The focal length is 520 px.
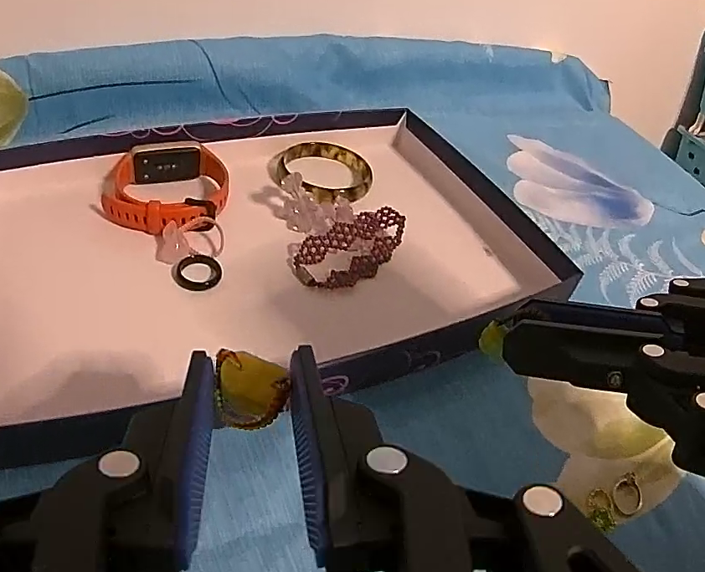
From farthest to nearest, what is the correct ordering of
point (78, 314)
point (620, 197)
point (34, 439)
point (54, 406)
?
point (620, 197) → point (78, 314) → point (54, 406) → point (34, 439)

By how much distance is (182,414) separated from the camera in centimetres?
9.3

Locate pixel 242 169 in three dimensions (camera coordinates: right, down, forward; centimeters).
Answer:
(-6.8, -7.3, 31.2)

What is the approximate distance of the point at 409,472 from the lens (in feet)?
0.268

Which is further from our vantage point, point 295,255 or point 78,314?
point 295,255

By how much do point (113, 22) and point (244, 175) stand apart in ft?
0.555

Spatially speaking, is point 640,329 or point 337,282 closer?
point 640,329

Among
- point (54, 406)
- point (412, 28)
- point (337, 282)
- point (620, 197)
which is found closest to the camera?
point (54, 406)

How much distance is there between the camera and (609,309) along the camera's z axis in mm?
159

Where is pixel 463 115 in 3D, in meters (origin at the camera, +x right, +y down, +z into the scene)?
(0.102, -0.146, 0.430)

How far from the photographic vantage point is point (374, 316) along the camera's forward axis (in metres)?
0.251

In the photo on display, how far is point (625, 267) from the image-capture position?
33.2cm

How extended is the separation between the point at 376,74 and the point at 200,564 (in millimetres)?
417

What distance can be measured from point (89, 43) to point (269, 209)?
0.670ft

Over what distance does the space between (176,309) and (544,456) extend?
18.1cm

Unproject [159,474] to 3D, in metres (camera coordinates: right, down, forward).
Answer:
(-0.031, 0.032, 0.078)

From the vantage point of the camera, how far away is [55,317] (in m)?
0.203

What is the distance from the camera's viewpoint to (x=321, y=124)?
338 mm

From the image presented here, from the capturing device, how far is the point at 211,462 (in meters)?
0.180

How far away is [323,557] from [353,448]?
0.023 metres

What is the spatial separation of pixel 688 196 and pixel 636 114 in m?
0.427

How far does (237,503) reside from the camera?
0.561 feet

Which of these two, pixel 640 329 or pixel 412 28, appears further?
pixel 412 28
